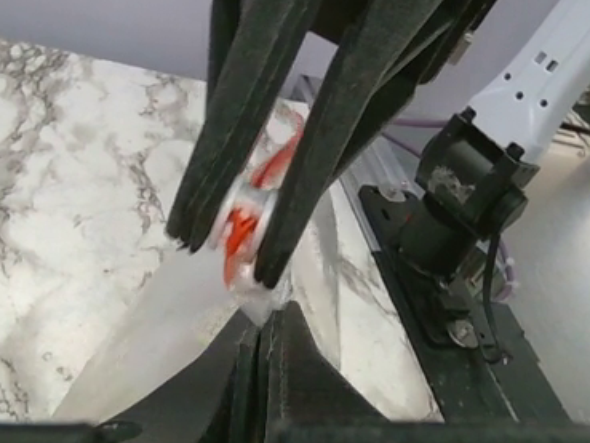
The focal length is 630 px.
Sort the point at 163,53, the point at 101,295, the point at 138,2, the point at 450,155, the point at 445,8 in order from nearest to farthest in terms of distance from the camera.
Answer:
the point at 445,8
the point at 101,295
the point at 450,155
the point at 138,2
the point at 163,53

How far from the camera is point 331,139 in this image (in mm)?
111

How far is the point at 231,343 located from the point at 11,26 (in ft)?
2.06

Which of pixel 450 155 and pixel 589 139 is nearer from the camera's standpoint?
pixel 450 155

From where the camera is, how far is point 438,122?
83.7 cm

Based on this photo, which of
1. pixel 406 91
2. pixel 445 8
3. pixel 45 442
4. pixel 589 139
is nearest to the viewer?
pixel 45 442

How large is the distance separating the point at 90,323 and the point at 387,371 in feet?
0.72

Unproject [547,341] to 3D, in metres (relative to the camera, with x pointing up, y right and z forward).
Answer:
(-0.110, 0.232, 0.570)

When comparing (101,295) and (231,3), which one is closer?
(231,3)

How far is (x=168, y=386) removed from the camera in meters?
0.09

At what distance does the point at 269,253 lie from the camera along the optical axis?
0.370ft

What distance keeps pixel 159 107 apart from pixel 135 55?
0.10 meters

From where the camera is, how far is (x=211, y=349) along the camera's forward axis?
10.9 centimetres

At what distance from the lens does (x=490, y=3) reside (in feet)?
0.50

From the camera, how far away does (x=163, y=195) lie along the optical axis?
524mm

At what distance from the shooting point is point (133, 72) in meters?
0.65

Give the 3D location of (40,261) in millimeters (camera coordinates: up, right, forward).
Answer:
(-27, -173, 424)

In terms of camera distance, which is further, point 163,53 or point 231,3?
point 163,53

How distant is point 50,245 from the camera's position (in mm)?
437

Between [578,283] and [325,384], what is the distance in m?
0.65

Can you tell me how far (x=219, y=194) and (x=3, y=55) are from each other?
0.56 m

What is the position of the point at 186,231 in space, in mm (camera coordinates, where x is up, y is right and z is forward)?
(-2, -20, 114)

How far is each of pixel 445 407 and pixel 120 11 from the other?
498 mm
